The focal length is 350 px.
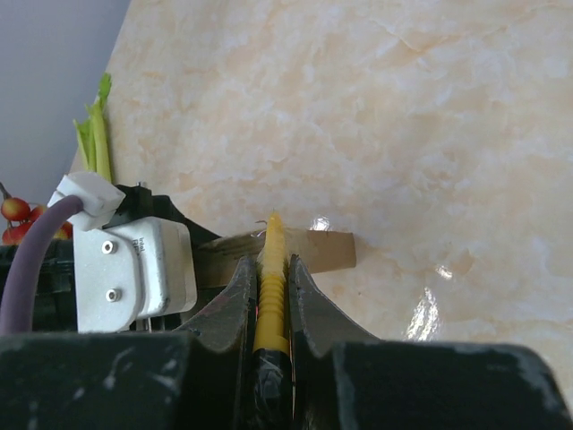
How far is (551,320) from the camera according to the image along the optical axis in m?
0.246

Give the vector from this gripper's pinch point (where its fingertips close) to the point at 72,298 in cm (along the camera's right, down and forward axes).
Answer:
(-12.1, 2.7, 5.3)

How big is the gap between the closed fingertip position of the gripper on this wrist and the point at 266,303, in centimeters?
4.4

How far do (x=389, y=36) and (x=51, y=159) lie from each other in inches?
25.70

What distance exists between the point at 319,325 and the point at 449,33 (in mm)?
339

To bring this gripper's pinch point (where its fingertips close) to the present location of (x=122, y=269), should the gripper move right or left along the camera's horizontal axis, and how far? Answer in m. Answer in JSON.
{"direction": "left", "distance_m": 0.063}

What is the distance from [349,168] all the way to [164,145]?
30.1 centimetres

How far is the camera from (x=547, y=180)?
0.261 meters

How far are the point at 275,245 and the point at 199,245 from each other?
125mm

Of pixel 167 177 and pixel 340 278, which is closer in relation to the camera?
pixel 340 278

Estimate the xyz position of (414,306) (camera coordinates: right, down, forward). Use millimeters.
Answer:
(109, 75, 297)

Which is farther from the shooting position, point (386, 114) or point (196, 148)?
point (196, 148)

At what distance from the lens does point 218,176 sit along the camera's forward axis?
1.468 feet

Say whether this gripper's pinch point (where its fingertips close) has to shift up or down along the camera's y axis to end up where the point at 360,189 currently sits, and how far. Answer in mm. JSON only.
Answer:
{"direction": "up", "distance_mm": 48}

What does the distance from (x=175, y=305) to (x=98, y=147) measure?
0.524 metres

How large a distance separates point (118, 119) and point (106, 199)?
53.8 cm

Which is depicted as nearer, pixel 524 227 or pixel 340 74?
pixel 524 227

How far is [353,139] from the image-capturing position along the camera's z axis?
1.160ft

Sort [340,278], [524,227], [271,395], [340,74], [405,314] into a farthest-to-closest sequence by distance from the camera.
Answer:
[340,74] → [340,278] → [405,314] → [524,227] → [271,395]

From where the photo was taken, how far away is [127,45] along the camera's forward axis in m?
0.625

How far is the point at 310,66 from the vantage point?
39.7 centimetres

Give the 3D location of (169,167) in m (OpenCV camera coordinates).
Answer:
(-0.167, -0.072, 0.502)

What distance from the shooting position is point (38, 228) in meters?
0.108

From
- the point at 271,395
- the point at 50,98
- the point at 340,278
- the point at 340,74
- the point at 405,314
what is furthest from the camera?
the point at 50,98

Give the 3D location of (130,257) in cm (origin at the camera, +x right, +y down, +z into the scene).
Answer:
(-6.3, 1.6, 14.0)

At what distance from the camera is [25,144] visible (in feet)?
2.086

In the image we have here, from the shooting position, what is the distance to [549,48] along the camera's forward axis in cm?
27.5
